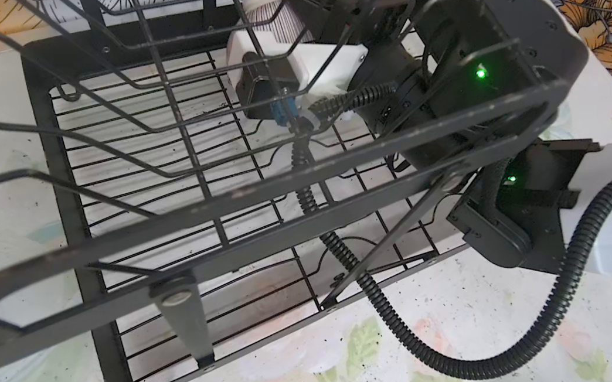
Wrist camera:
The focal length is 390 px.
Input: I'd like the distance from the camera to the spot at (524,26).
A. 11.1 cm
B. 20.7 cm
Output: B
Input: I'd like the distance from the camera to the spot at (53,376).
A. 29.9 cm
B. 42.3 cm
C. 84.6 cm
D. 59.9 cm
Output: A
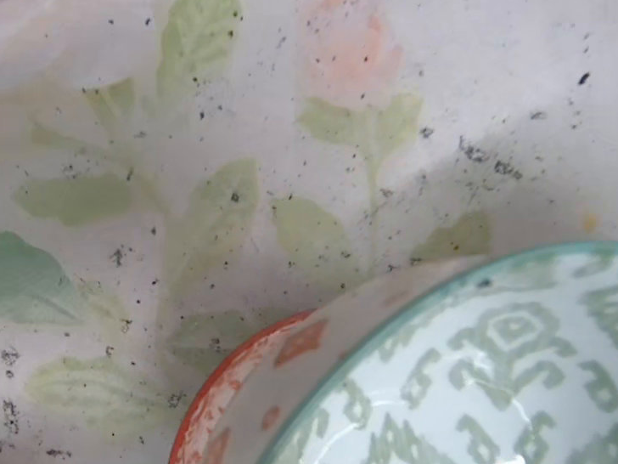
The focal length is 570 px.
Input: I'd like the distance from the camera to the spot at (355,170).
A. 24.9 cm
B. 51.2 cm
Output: A
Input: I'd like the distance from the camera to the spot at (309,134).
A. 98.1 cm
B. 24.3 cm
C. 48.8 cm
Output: B
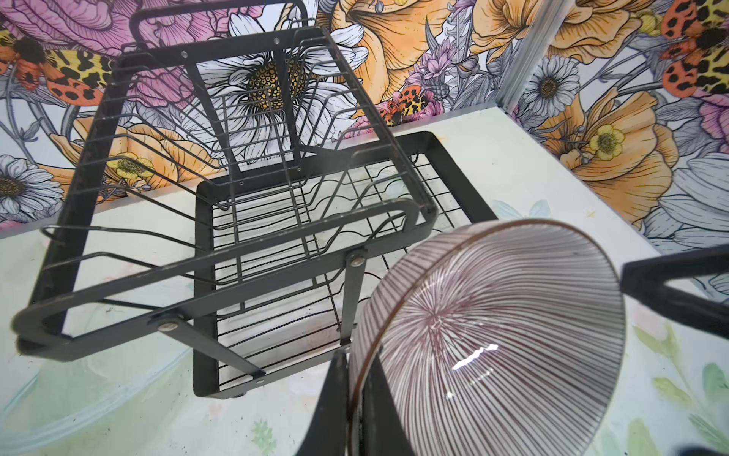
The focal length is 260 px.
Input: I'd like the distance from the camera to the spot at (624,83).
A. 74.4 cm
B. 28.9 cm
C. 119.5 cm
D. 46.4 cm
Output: D
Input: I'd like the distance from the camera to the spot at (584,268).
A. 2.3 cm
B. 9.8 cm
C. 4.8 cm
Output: B
